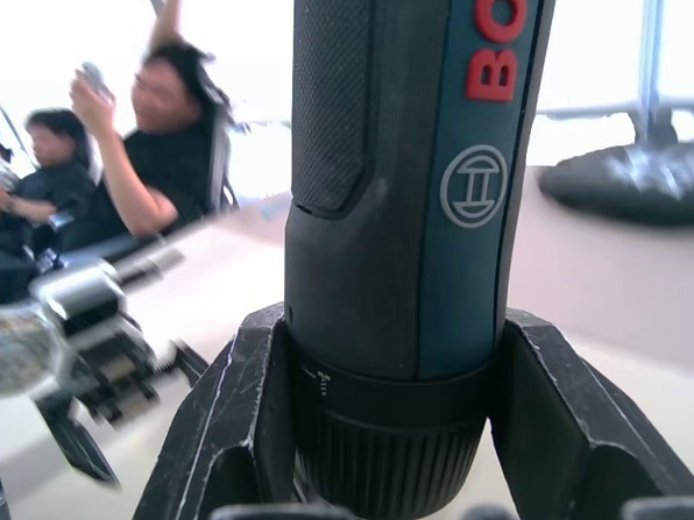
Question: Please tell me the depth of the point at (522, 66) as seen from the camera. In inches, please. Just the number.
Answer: 2.4

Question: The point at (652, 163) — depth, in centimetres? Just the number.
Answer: 51.7

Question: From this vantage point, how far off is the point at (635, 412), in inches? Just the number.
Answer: 2.4

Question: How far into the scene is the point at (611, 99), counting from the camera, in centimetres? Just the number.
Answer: 77.2

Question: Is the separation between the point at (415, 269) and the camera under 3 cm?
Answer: no

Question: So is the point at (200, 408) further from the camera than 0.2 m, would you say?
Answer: no

